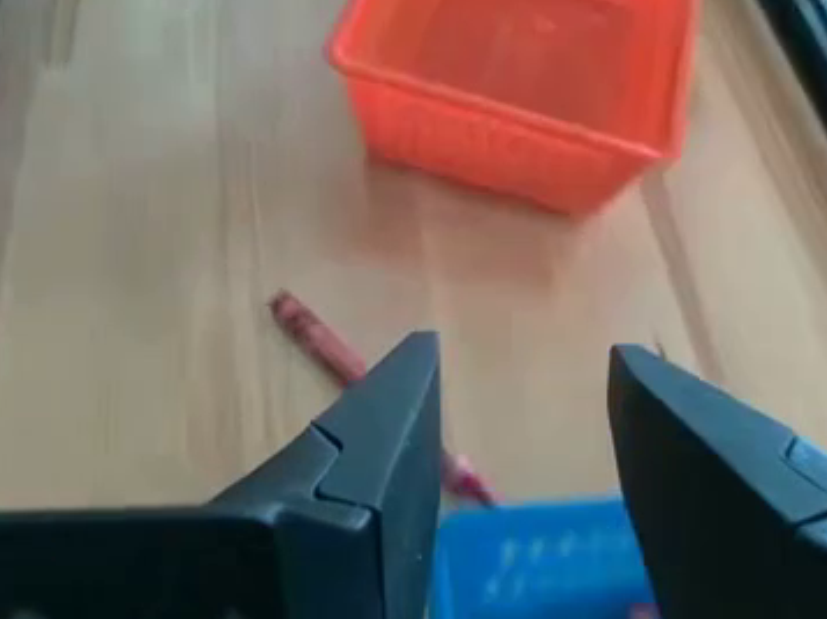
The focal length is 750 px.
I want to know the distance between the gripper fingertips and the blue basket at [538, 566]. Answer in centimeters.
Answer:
9.1
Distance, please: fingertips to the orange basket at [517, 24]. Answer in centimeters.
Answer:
24.6
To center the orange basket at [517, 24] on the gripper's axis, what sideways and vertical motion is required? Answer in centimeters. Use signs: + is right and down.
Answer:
0.8, -2.9
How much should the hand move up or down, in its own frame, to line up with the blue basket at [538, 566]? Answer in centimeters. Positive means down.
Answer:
8.0
